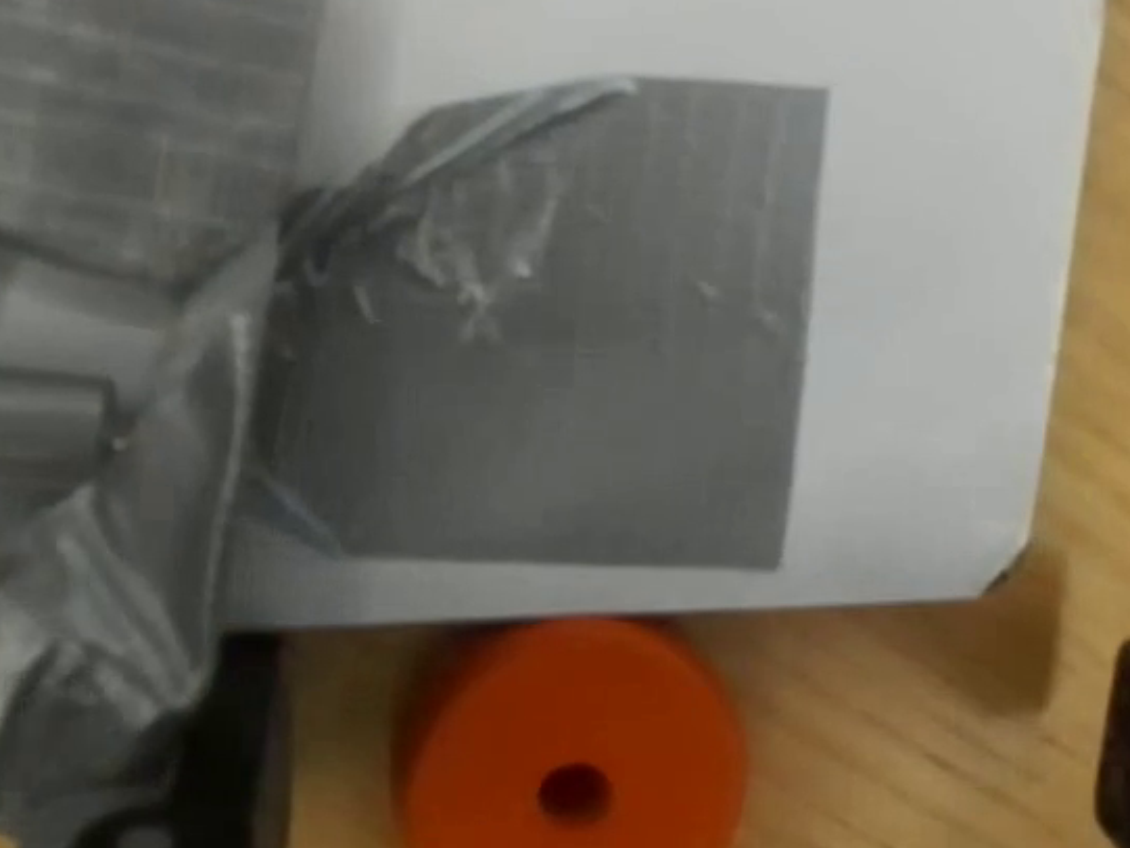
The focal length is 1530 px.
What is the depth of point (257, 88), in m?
0.12
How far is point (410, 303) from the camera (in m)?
0.14
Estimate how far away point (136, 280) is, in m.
0.12
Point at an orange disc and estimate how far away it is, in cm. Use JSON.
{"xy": [569, 744], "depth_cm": 15.0}
